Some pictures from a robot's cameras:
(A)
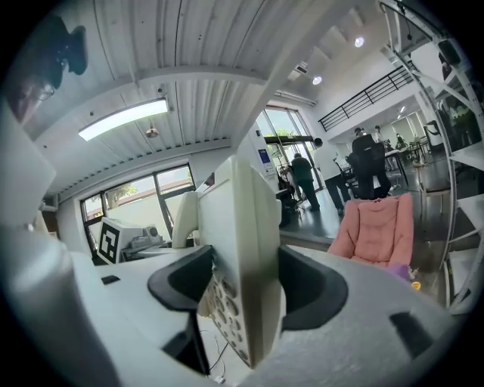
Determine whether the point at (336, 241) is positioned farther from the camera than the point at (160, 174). Nope.
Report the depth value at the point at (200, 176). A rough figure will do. 272 cm.
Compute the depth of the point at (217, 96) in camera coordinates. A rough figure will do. 153 cm.
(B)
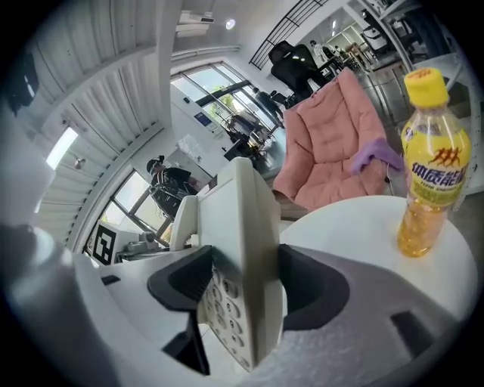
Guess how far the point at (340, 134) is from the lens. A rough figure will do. 58 cm.
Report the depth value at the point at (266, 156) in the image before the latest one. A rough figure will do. 347 cm.
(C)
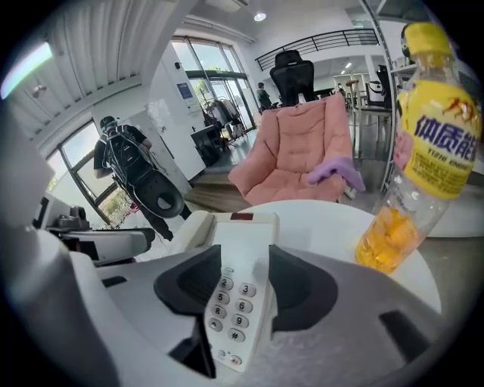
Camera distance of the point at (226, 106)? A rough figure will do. 292 cm.
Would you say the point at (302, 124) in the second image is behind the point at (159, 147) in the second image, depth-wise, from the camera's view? Nope.
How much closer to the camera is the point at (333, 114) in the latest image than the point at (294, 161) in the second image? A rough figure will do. 27 cm.
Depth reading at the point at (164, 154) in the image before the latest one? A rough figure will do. 234 cm.
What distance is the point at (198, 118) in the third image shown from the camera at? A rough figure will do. 262 cm.
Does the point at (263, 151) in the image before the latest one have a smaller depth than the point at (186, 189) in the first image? Nope.
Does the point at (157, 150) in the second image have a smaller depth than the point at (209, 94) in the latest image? Yep.
